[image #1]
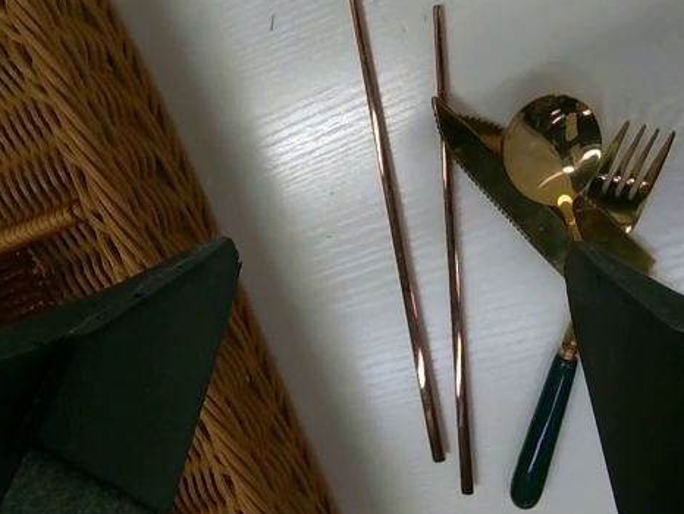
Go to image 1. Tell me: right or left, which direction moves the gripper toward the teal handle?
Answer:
right
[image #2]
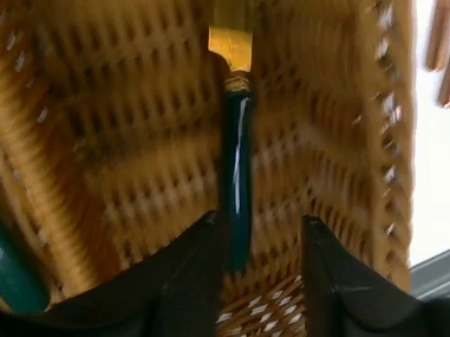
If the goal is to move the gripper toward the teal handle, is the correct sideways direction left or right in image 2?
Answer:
left
